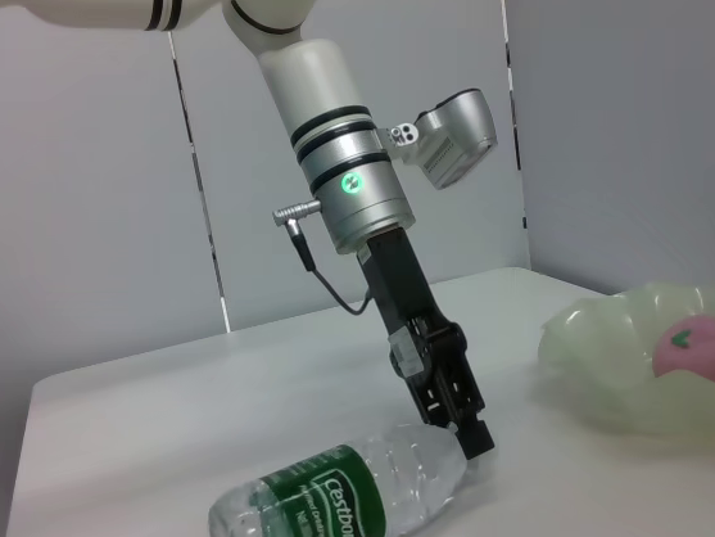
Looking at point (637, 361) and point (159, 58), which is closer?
point (637, 361)

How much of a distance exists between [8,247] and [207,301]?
220mm

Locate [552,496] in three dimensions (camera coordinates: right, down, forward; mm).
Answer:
(119, 139, 476)

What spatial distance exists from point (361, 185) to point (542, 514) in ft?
0.75

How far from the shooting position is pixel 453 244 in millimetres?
1005

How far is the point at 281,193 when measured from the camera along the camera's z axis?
93.0 cm

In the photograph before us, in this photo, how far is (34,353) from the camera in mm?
889

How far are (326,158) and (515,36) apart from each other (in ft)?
1.75

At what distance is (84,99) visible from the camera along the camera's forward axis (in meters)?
0.85

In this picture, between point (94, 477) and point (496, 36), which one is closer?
point (94, 477)

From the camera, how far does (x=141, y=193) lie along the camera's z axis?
887 mm

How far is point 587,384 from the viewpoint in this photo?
1.822 feet

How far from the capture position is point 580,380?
1.845 feet

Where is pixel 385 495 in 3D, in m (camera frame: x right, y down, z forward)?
(0.016, 0.124, 0.428)

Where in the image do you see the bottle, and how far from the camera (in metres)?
[335, 513], 0.408 metres

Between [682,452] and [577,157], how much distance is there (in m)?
0.44

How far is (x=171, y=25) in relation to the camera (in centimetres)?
44.8

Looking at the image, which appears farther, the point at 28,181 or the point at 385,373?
the point at 28,181
